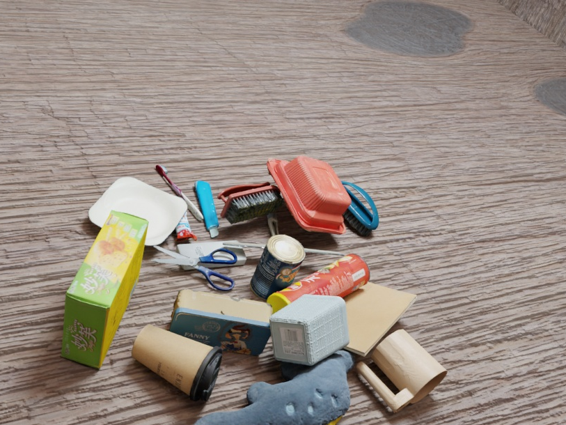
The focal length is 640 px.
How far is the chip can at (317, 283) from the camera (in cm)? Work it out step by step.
Opposite edges: (272, 312), (366, 263)
Real size parallel to the image plane ≈ 19.9 cm
Apparent size = √((366 − 272)² + (312 − 263)²) = 106 px
Distance from the camera = focal length × real size ÷ apparent size = 640 × 19.9 ÷ 106 = 120.2 cm
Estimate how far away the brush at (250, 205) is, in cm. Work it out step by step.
Opposite edges: (220, 214), (283, 199)
Real size parallel to the image plane ≈ 13.3 cm
Apparent size = √((283 − 220)² + (214 − 199)²) = 65 px
Distance from the camera = focal length × real size ÷ apparent size = 640 × 13.3 ÷ 65 = 131.0 cm
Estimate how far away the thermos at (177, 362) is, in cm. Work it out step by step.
Opposite edges: (131, 349), (217, 377)
Real size parallel to the image plane ≈ 14.3 cm
Apparent size = √((217 − 131)² + (377 − 349)²) = 90 px
Distance from the camera = focal length × real size ÷ apparent size = 640 × 14.3 ÷ 90 = 101.7 cm
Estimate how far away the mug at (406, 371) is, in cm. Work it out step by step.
Opposite edges: (378, 344), (424, 397)
Real size parallel to the image plane ≈ 12.2 cm
Apparent size = √((424 − 378)² + (397 − 344)²) = 70 px
Distance from the camera = focal length × real size ÷ apparent size = 640 × 12.2 ÷ 70 = 111.5 cm
